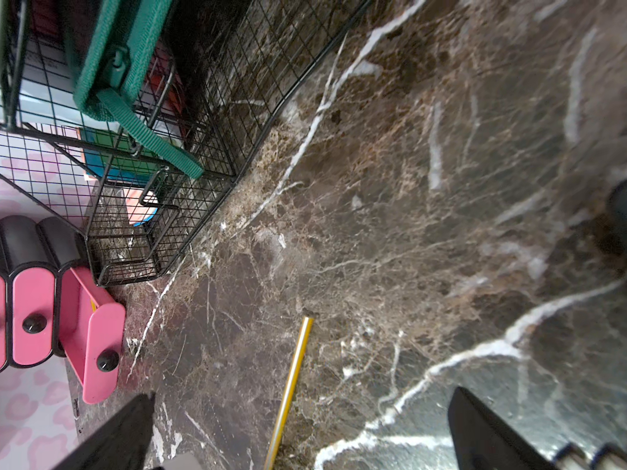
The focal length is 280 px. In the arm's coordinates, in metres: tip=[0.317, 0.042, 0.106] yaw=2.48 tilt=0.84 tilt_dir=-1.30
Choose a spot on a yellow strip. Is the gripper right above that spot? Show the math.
Yellow strip: pixel (307, 320)
Where the gripper would land: (403, 344)
Gap right in the picture ≈ -0.070 m
Gap up in the picture ≈ 0.002 m
Picture right, in the arm's axes = (cos(yaw), sin(yaw)) = (cos(2.48), sin(2.48)) = (-0.789, 0.614)
Picture up, in the arm's axes = (-sin(yaw), cos(yaw)) = (-0.614, -0.789)
Move = gap right × picture right + gap up × picture up = -0.070 × (-0.789, 0.614) + 0.002 × (-0.614, -0.789) = (0.054, -0.045) m
New position = tip + move = (0.317, 0.042) + (0.054, -0.045) = (0.371, -0.003) m
Length of the move = √(0.054² + (-0.045)²) = 0.070 m
Lined up (within 0.02 m)? 0.070 ≥ 0.02, so no
